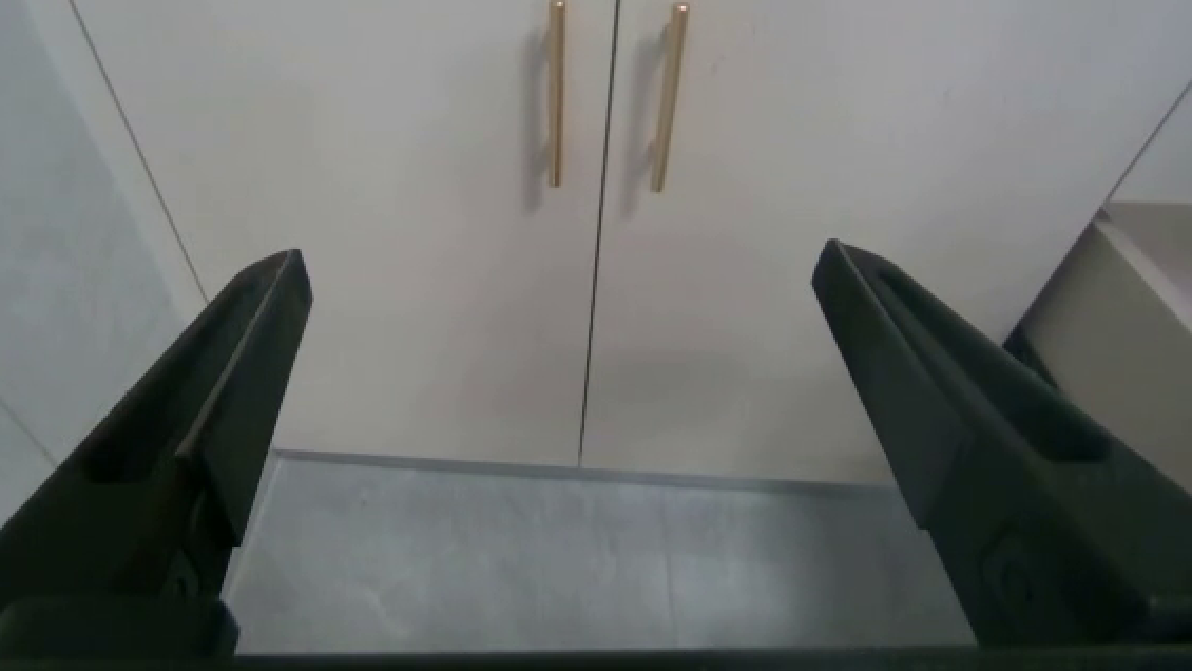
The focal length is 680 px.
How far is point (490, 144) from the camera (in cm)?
53.2
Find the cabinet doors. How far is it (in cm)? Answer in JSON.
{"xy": [794, 228], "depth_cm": 56.1}
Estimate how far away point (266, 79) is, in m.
0.511
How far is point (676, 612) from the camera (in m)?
0.828
